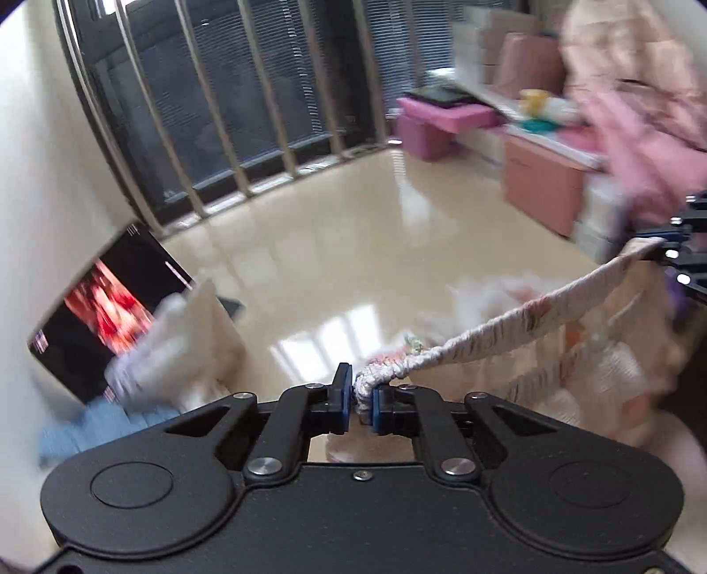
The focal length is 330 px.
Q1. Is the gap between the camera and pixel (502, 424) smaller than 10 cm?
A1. Yes

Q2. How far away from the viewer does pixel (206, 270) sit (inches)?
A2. 23.3

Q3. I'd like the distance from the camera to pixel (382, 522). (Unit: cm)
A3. 4.6

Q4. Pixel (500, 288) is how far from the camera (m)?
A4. 0.423

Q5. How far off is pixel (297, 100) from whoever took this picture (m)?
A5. 0.713

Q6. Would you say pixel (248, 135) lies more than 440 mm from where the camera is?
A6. Yes

